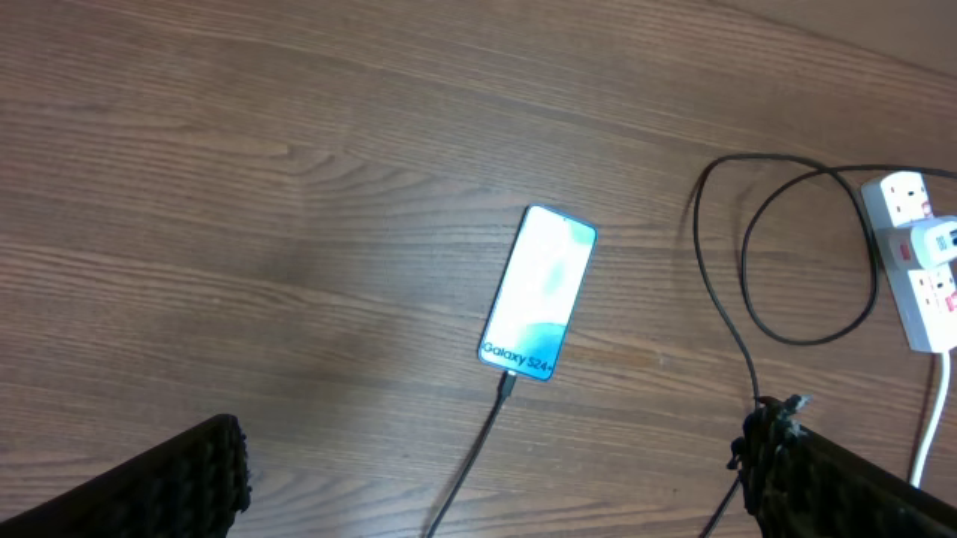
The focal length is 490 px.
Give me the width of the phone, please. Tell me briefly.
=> About 3.0 inches across.
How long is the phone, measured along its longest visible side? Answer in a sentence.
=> It's about 6.1 inches long.
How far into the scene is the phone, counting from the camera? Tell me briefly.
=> Depth: 18.2 inches.
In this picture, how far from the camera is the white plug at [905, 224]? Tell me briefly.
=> Looks like 20.6 inches.
